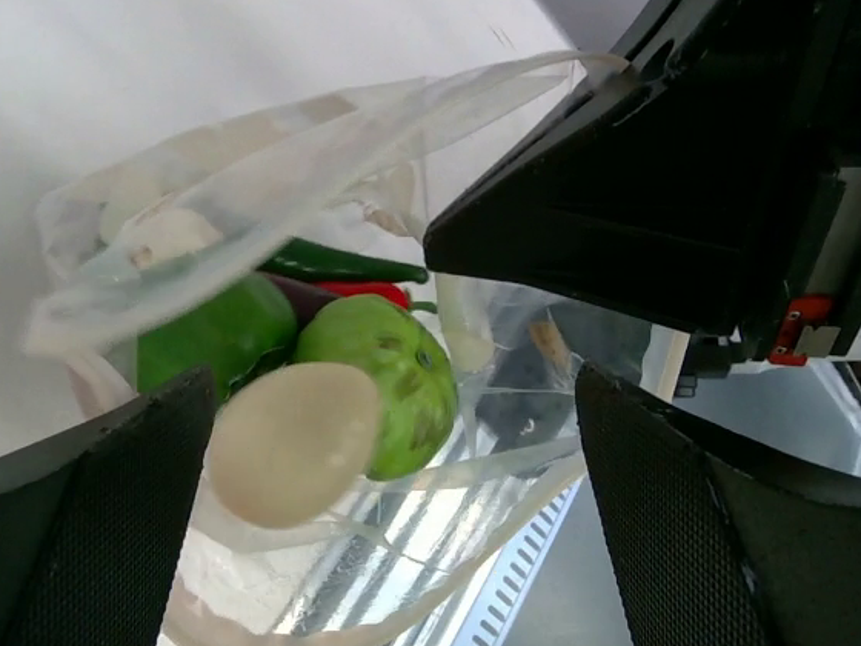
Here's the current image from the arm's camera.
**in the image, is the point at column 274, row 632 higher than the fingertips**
no

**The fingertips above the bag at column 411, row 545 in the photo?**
yes

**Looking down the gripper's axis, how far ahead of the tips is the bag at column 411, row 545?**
5.1 cm

